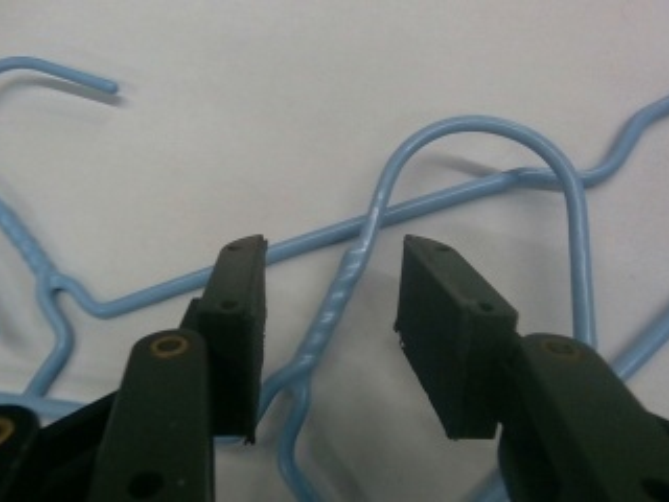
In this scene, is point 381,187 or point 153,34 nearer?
point 381,187

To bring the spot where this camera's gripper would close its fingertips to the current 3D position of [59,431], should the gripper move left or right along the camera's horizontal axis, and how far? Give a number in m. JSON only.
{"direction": "left", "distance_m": 0.036}

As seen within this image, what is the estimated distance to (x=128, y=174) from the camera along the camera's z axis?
13.9 cm

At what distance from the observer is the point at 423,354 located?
0.292ft

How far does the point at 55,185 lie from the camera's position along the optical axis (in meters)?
0.140

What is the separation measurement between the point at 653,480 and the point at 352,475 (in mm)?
75

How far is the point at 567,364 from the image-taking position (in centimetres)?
6.7

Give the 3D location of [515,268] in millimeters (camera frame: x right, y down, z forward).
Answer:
(47, 5, 125)

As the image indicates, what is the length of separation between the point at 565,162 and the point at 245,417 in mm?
108

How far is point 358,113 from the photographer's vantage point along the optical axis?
0.465 feet

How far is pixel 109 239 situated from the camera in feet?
0.435

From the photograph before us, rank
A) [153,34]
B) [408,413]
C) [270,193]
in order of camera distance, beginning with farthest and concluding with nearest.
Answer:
[153,34] > [270,193] > [408,413]

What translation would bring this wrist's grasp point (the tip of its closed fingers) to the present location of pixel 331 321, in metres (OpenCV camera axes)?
(0.001, 0.012, 0.008)

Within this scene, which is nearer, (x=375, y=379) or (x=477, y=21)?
(x=375, y=379)

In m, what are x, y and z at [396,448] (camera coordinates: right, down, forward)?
(0.015, 0.048, 0.112)

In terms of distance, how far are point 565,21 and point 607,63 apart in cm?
1.9

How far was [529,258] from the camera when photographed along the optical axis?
0.125 m

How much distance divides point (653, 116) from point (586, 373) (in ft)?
0.340

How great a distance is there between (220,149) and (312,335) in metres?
0.065

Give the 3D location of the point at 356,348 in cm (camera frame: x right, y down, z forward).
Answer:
(0.5, 2.5, 12.0)

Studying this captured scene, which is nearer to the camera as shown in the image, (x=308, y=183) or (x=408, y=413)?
(x=408, y=413)

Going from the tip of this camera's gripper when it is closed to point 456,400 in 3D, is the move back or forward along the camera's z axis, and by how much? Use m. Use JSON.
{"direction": "back", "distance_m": 0.036}

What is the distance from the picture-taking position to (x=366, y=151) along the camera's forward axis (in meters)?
0.137

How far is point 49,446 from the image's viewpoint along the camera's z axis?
0.057 meters

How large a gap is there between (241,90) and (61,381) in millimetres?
104

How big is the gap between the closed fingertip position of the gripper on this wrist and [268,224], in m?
0.029

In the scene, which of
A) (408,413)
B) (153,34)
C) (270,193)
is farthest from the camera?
(153,34)
